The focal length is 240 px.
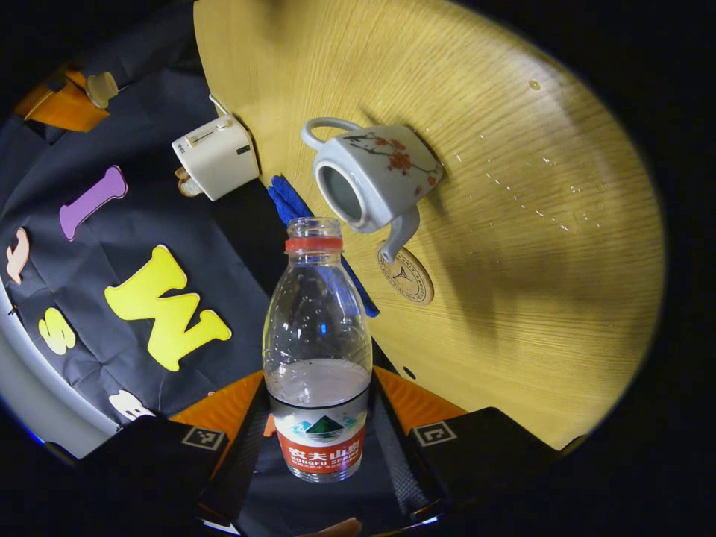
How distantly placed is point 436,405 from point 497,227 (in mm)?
110

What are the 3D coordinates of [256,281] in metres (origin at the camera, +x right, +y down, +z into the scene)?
(-0.255, 0.037, 0.566)

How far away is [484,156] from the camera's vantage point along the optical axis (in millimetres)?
95

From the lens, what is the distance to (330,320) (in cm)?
9.9

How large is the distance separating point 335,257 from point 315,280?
15mm

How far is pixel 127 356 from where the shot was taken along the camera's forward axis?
423mm

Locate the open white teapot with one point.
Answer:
[376, 183]

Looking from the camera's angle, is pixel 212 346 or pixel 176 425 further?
pixel 212 346

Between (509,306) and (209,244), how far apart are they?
62.0 cm

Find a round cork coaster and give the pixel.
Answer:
[406, 276]

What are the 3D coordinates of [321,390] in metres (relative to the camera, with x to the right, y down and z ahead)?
(-0.014, 0.062, 0.093)

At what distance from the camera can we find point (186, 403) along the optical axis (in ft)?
1.64

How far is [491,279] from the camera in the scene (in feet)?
0.49

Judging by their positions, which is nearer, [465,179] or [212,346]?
[465,179]

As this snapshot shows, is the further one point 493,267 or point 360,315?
point 493,267

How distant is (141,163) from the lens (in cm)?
39.5

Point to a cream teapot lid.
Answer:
(102, 89)

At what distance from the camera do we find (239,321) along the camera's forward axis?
0.55 metres

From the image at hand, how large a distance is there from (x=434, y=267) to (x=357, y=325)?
12.3cm

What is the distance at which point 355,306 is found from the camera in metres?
0.11

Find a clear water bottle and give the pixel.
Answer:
[317, 350]
